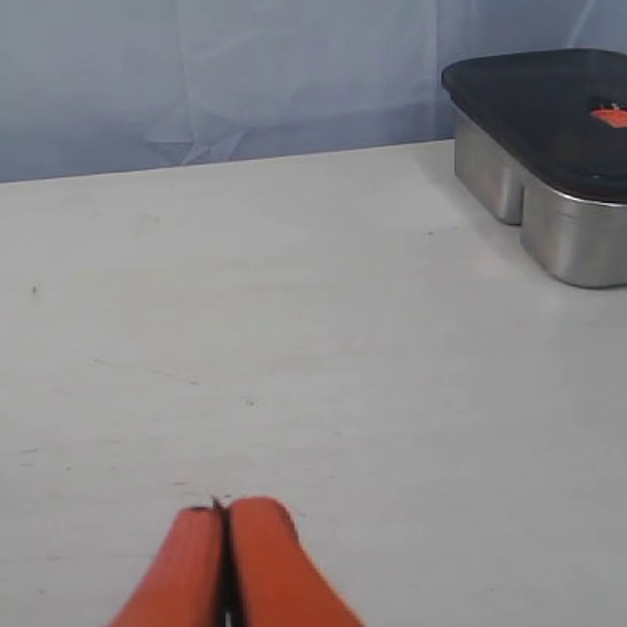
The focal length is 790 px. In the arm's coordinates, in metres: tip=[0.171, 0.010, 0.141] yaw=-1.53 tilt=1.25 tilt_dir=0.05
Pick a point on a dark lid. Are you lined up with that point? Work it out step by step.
Dark lid: at (592, 162)
Going straight down, the gripper lands: below the picture
Error right in the picture ~ 0.207 m
Error up in the picture ~ 0.343 m
Picture right, in the arm's axes = (cos(yaw), sin(yaw)) = (cos(-1.53), sin(-1.53)) = (0.041, -0.999)
Picture up, in the arm's axes = (-sin(yaw), cos(yaw)) = (0.999, 0.041)
Move = error right * picture right + error up * picture up = 0.207 * (0.041, -0.999) + 0.343 * (0.999, 0.041) = (0.351, -0.193) m
New position = tip + move = (0.171, 0.010) + (0.351, -0.193) = (0.522, -0.183) m
Distance to move = sqrt(0.351**2 + (-0.193)**2) = 0.401 m
Lined up (within 0.02 m)? 0.401 >= 0.02, so no
